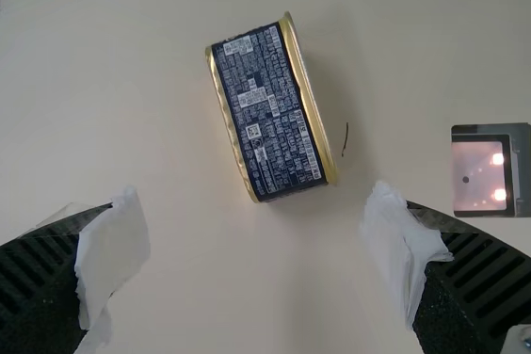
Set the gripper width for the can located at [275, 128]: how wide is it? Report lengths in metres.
0.049

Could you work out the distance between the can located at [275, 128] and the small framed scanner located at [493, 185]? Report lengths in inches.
6.0

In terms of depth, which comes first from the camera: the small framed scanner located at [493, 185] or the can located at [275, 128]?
can

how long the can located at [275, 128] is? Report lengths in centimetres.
9.0

